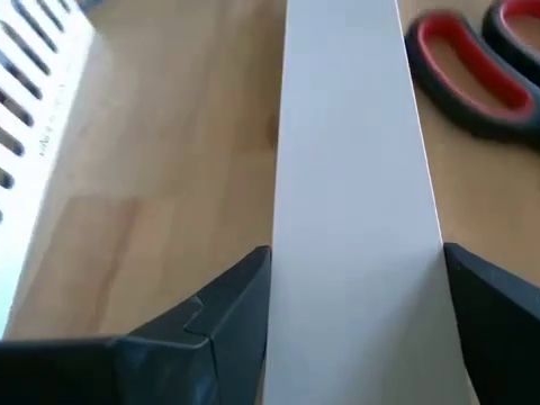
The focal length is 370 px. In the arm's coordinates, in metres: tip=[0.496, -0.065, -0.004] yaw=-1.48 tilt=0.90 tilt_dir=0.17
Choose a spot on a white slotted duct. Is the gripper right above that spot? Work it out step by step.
White slotted duct: at (30, 35)
Spot straight below the gripper: (361, 265)
Offset right in the image ≈ -0.133 m
Offset up in the image ≈ 0.098 m
Image right, in the arm's axes = (cos(yaw), sin(yaw)) = (cos(-1.48), sin(-1.48)) = (0.091, -0.996)
Image up, in the arm's axes = (-sin(yaw), cos(yaw)) = (0.996, 0.091)
Move = offset right · image right + offset up · image up = -0.133 · (0.091, -0.996) + 0.098 · (0.996, 0.091) = (0.086, 0.141) m
New position = tip + move = (0.496, -0.065) + (0.086, 0.141) = (0.582, 0.076) m
Distance to move = √(0.086² + 0.141²) = 0.165 m
Lined up (within 0.02 m)? 0.165 ≥ 0.02, so no
